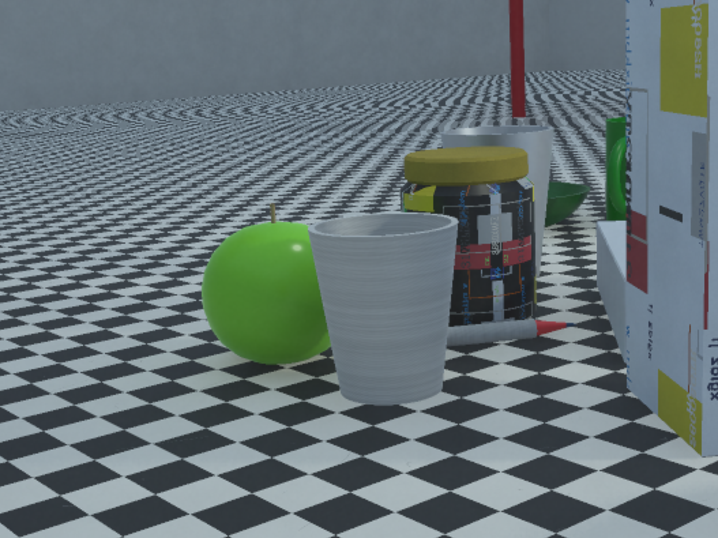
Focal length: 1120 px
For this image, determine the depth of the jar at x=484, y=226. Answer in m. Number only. 0.616
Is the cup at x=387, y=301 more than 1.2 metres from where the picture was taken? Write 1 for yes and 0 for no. 0
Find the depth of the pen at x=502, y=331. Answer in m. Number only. 0.610
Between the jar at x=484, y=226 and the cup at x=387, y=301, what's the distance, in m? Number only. 0.134
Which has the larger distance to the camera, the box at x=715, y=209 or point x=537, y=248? point x=537, y=248
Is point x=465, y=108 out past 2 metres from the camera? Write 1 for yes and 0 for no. 1
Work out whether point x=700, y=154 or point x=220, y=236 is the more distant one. point x=220, y=236
